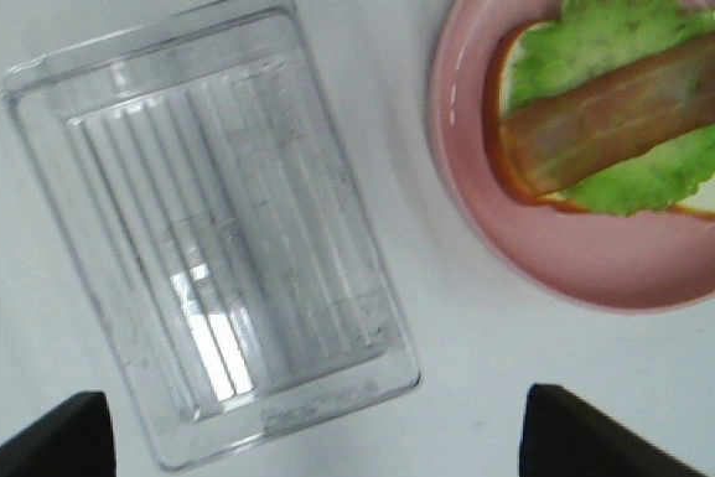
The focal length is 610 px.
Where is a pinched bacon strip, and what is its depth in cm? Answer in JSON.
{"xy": [561, 139], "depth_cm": 29.9}
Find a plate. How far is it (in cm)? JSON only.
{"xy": [647, 260], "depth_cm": 33.6}
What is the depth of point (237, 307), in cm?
32.6
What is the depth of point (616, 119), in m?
0.30
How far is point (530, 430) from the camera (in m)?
0.12
